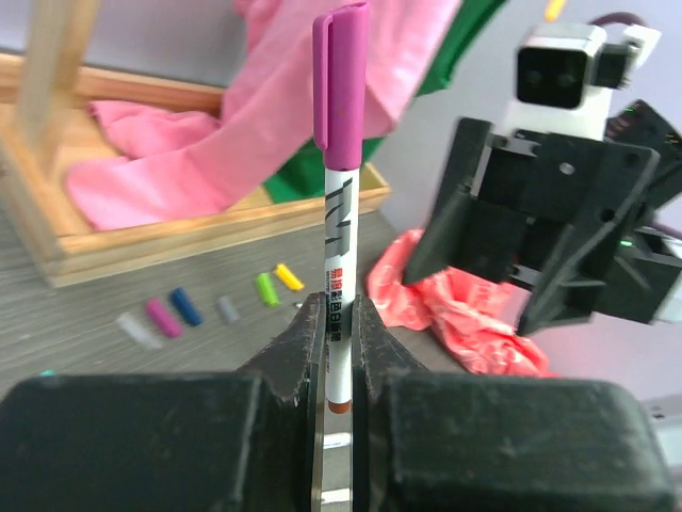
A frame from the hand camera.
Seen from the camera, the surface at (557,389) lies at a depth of 3.4 cm.
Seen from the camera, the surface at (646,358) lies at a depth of 66.5 cm.
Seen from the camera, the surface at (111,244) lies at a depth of 34.5 cm.
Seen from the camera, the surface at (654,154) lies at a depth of 21.6 cm.
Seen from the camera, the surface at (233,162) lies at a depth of 44.6 cm.
